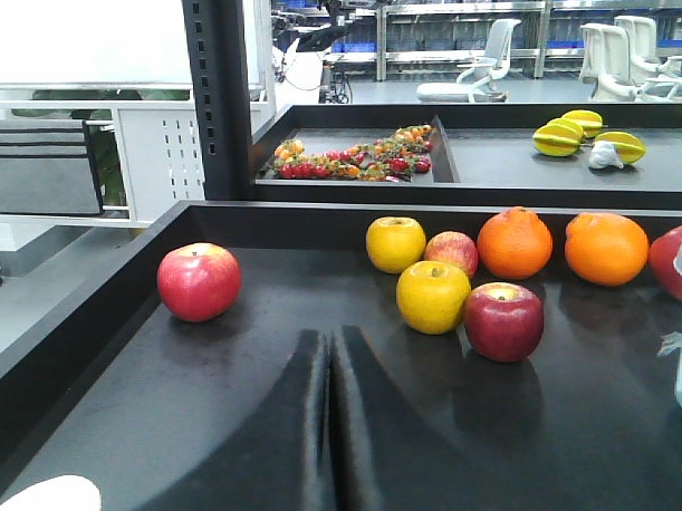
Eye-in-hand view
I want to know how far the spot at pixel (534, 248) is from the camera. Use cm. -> 71.8
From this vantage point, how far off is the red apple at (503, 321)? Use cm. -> 55.7
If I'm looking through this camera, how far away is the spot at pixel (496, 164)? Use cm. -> 124.4
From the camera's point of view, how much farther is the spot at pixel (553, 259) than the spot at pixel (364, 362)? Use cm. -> 70.0
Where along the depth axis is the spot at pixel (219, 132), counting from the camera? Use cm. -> 82.0
